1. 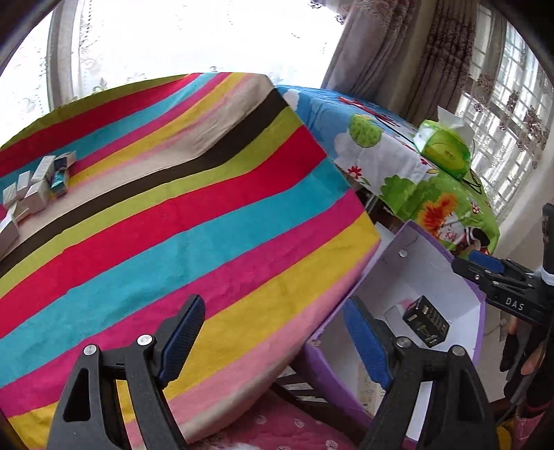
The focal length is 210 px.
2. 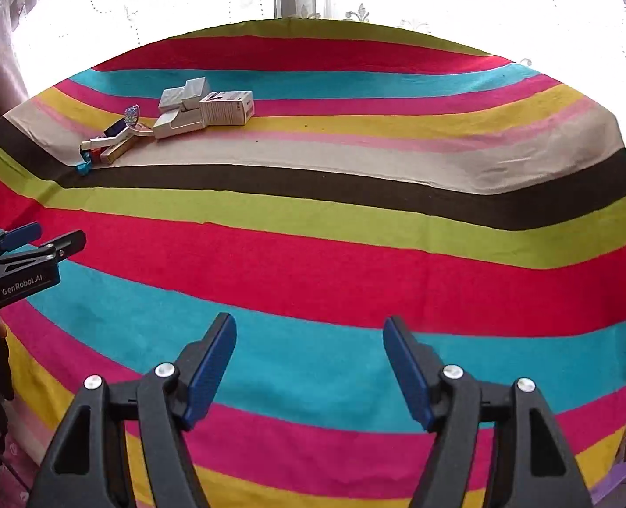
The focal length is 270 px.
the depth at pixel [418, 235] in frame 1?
Roughly 32.7cm.

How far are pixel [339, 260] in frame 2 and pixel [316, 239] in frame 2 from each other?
I get 2.5cm.

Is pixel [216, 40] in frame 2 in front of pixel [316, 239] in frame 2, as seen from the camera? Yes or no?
no

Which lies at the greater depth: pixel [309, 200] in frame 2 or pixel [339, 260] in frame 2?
Pixel [309, 200] in frame 2 is the more distant one.

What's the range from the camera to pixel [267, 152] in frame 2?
It's about 27.9cm away.

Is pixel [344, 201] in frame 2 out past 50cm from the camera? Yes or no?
no

